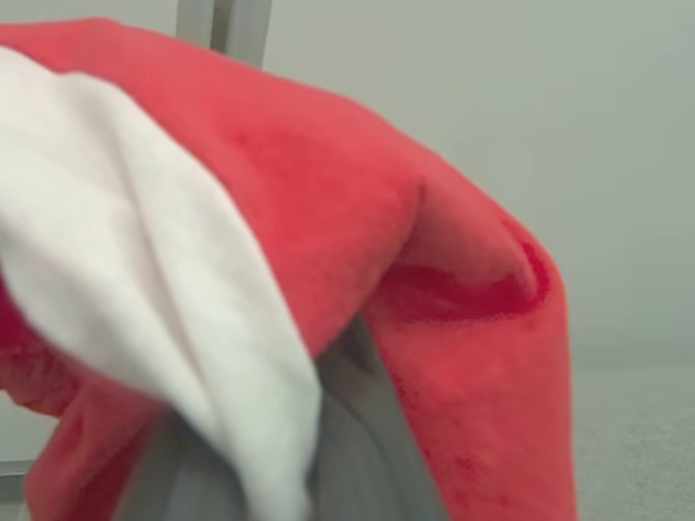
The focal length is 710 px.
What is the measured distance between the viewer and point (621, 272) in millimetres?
902

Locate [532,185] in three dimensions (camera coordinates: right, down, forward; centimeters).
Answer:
(20.1, -8.4, 80.1)

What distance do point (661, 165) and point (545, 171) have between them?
147mm

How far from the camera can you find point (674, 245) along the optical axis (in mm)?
907

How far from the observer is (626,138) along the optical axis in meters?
0.809

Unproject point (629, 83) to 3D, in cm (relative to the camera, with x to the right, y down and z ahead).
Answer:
(29.8, -18.9, 77.6)

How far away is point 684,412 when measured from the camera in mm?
550

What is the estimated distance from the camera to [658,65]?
0.775 metres

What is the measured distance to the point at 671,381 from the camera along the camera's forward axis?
59.4cm

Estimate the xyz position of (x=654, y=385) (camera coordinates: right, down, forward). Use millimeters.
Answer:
(233, 95, 580)

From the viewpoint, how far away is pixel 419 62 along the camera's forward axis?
0.690 meters

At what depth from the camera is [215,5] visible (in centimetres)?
60.9

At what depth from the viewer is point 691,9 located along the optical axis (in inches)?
29.69
